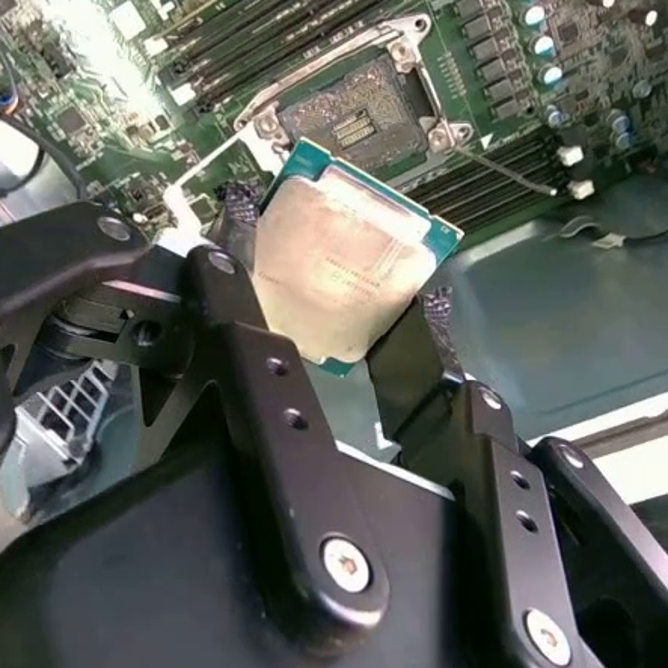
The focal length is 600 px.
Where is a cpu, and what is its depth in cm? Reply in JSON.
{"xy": [352, 252], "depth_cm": 14.0}
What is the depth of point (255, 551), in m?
0.065
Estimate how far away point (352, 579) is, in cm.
6.1
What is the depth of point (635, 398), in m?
0.208
